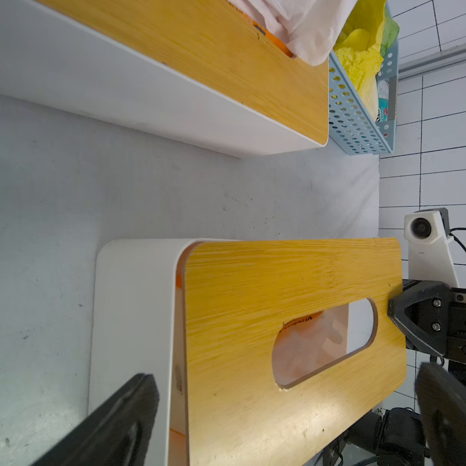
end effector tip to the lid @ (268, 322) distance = 0.04 meters
